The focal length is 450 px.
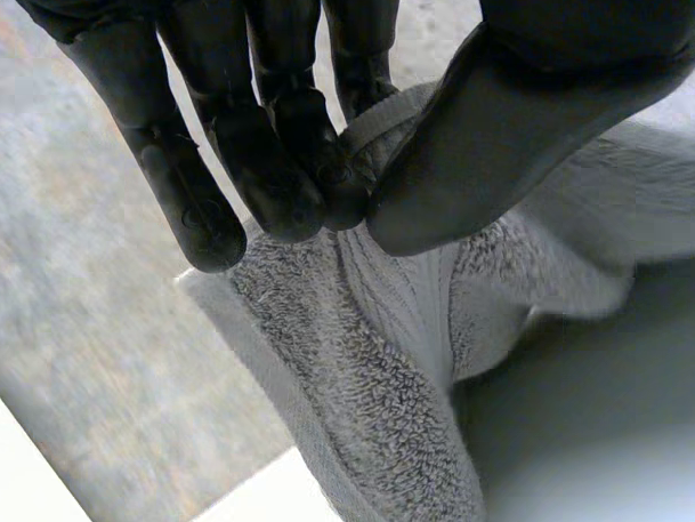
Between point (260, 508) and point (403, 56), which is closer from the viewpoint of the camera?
point (260, 508)

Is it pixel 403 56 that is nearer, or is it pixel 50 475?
pixel 50 475

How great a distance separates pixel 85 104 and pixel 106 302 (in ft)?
0.758

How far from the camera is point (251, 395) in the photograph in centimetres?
54.2

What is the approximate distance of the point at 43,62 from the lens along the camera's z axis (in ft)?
1.666

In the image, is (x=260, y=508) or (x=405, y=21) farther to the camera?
(x=405, y=21)

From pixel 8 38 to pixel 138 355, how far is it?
38.9cm

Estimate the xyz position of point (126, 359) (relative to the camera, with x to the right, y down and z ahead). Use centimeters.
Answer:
(-25.8, 11.4, 51.7)

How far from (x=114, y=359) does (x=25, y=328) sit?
0.334 ft

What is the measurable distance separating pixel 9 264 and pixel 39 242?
3.9cm

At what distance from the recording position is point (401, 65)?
58.9 cm

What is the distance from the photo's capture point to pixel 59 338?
1.655 ft

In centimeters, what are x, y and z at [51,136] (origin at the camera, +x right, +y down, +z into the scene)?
(-33.9, -14.3, 50.8)

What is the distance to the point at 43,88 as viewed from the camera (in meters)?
0.507

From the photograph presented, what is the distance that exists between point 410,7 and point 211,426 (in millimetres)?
592

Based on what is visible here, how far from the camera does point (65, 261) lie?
50.8 cm

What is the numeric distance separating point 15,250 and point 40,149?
11.9 cm

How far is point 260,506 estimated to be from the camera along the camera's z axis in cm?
46.6

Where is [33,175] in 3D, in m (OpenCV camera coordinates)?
(-0.357, -0.098, 0.504)

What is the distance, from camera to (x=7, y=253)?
1.630 ft

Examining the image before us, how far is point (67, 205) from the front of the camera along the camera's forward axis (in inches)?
20.06
